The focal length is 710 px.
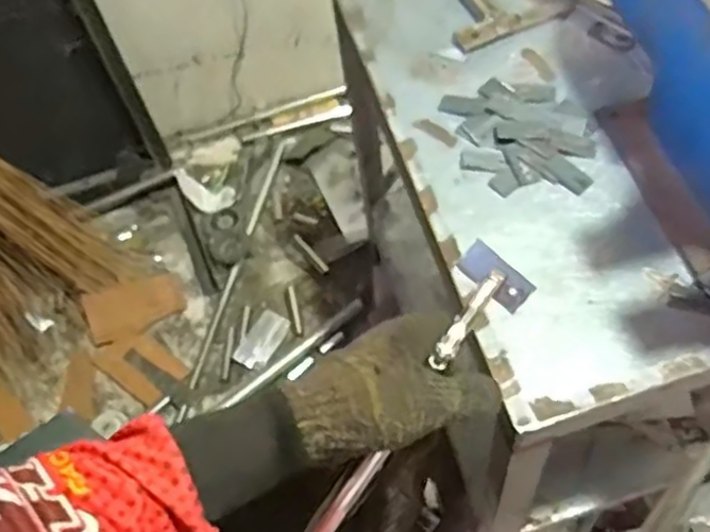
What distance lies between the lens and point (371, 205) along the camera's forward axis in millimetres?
1171

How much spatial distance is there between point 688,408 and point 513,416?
0.50 m

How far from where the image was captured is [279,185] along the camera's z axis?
1.37m

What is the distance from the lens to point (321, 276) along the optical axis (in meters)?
1.26

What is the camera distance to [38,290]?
1.24 metres

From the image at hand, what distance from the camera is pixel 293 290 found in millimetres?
1250

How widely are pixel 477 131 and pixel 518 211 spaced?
104 mm

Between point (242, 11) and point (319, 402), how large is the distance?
107.8cm

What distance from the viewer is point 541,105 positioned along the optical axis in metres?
0.74

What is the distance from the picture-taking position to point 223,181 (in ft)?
4.56

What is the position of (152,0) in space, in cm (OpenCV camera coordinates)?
(-31.4, -42.4, 127.3)

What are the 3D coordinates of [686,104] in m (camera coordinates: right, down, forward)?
(0.313, -0.150, 0.644)

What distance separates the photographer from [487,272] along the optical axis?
444 millimetres

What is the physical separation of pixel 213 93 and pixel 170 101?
0.08m

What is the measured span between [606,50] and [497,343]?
1.356 ft

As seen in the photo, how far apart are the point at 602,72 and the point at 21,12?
2.599ft

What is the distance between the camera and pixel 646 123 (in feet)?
2.32

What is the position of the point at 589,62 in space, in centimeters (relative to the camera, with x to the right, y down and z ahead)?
(28.0, -23.7, 82.8)

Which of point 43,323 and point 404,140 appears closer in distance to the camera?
point 404,140
